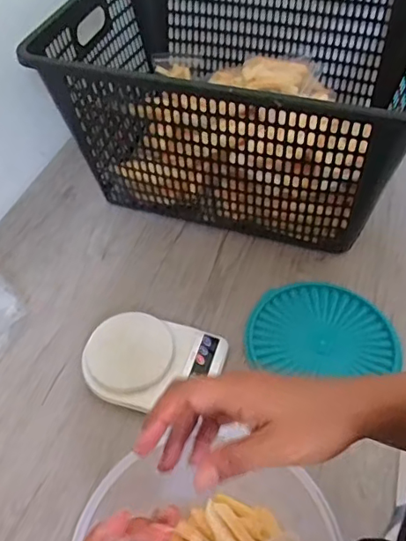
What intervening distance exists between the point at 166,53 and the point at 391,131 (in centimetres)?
55.8

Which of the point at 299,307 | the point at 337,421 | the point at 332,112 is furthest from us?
the point at 299,307

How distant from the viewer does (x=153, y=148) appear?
75.8cm

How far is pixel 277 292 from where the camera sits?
80.6 cm

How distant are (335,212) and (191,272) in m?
0.236

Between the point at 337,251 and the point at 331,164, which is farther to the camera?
the point at 337,251

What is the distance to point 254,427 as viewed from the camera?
0.361m

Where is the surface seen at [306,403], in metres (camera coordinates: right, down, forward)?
(0.066, 0.083, 0.352)

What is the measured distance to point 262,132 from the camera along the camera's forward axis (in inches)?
26.42

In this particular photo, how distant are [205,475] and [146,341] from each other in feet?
1.292

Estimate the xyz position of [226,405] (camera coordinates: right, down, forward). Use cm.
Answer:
(1.5, 8.6, 35.8)

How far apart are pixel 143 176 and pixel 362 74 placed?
454 millimetres

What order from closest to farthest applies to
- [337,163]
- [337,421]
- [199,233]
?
[337,421] → [337,163] → [199,233]

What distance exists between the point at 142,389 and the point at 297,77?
56.2cm

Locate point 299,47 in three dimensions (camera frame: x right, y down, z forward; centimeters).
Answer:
(17.7, -40.7, 94.5)

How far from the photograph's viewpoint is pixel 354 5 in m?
0.863

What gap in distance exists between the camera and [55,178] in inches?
38.46

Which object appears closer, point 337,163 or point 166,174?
point 337,163

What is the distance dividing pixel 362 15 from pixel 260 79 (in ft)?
0.685

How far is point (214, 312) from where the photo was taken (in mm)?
790

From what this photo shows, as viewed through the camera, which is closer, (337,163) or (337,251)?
(337,163)

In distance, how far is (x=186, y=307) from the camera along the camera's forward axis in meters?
0.798

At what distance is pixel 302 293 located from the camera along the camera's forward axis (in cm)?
81.3
